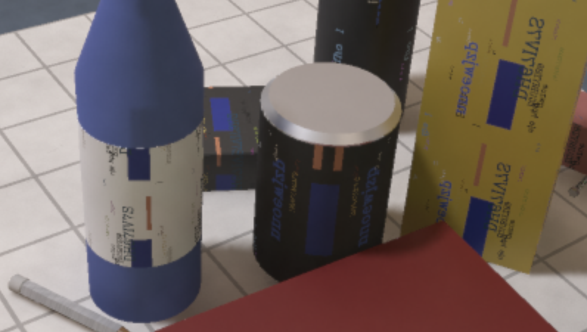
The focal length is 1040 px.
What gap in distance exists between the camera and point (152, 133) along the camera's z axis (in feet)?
1.581

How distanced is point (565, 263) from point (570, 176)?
8.7cm

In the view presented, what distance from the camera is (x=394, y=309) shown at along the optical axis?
1.732 ft

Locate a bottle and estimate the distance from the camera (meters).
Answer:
[140,115], 0.475 meters

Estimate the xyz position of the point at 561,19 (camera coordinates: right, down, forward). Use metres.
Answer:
(0.132, -0.072, 0.502)

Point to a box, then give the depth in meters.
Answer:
(509, 55), 0.525 meters

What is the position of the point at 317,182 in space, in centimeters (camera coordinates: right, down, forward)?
(1.2, 0.8, 52.7)

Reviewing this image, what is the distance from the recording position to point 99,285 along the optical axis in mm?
551

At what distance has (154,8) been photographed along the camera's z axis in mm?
459

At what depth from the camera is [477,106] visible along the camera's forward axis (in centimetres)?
55.0

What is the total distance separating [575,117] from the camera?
67.0cm

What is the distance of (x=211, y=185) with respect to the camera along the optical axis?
641 millimetres

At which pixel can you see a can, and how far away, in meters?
(370, 6), 0.635 meters

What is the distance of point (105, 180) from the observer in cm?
50.2
